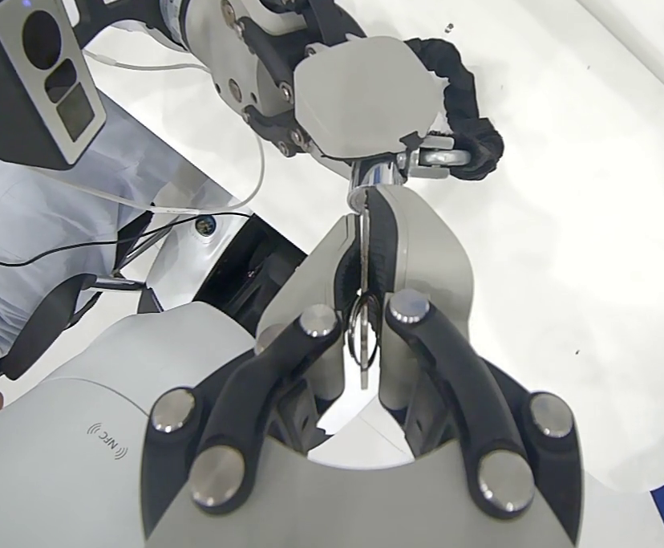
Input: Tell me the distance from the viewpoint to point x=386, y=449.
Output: About 1389 millimetres.
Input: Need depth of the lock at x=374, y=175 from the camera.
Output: About 132 millimetres.
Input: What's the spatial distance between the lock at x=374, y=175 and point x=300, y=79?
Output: About 42 millimetres.
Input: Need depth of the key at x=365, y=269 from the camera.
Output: About 124 millimetres.
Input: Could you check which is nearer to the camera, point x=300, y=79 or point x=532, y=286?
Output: Point x=300, y=79.
